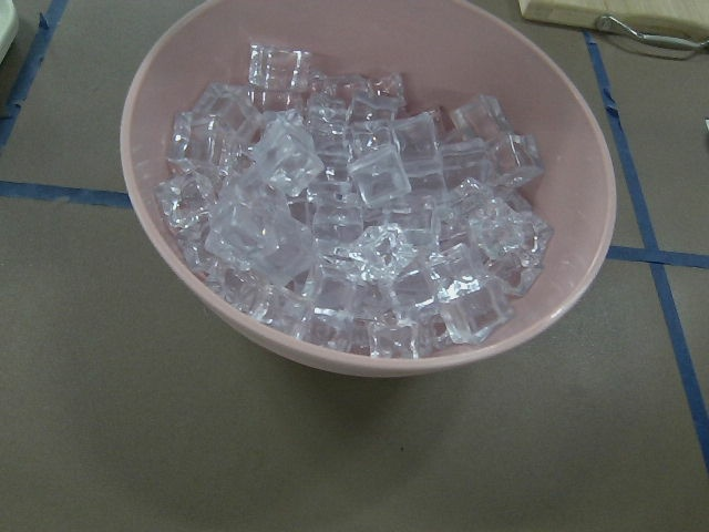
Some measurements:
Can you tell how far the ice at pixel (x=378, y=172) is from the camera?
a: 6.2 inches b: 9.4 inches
b
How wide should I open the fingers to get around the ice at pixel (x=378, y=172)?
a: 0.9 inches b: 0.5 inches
a
